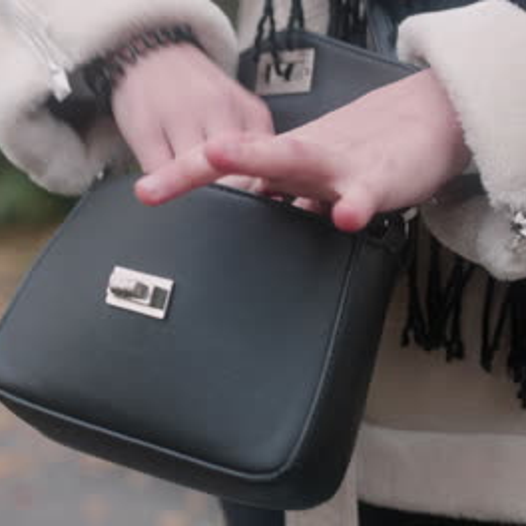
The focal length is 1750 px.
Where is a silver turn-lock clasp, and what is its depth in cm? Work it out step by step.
Location: (140, 291)
Opposite edges: (108, 283), (168, 301)
Size in the image = √((168 - 108)² + (301 - 283)²) = 63 px
Real size ≈ 3.2 cm
Depth = focal length · real size / size in the image = 1750 · 3.2 / 63 = 88.9 cm
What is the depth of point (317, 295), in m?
0.88
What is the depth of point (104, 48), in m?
0.94
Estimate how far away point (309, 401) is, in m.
0.87
